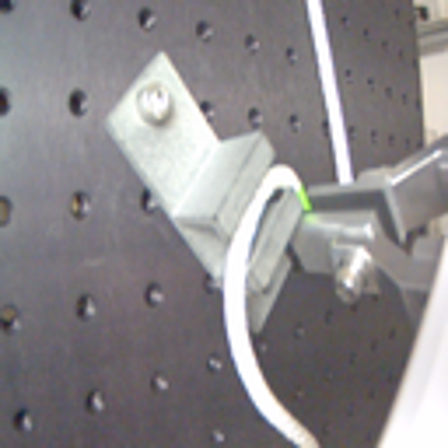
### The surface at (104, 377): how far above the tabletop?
~0.0 centimeters

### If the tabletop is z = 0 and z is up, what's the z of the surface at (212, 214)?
~2.6 centimeters

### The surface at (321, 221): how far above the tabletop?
~3.6 centimeters

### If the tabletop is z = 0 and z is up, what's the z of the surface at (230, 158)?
~1.8 centimeters

